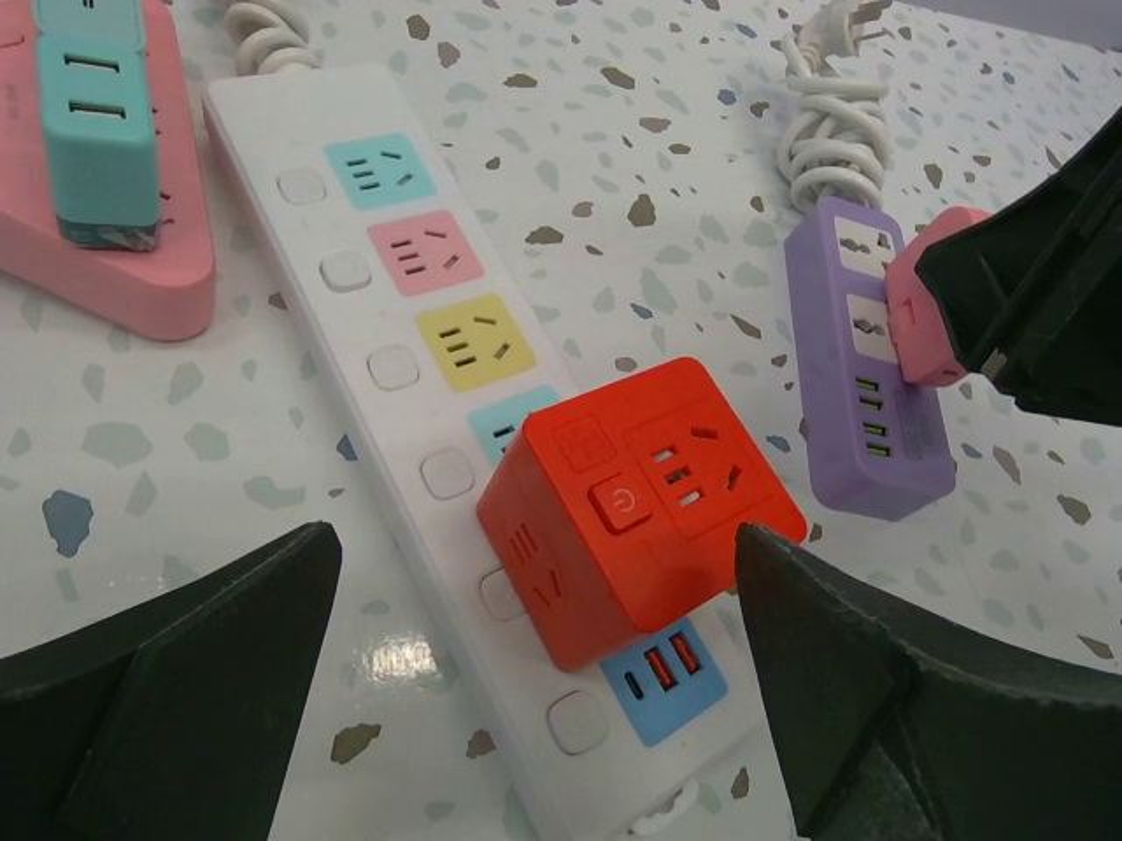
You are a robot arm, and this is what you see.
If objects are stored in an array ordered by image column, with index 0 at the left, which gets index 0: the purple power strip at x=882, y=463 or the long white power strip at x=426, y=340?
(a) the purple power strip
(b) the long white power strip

(b) the long white power strip

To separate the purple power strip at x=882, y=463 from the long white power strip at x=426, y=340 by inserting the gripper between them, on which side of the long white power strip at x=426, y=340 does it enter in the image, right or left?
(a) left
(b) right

(b) right

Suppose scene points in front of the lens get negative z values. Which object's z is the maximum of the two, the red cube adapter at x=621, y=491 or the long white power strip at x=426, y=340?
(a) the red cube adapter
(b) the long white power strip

(a) the red cube adapter

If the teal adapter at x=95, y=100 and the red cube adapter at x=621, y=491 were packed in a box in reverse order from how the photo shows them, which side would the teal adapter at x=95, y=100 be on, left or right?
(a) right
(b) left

(a) right

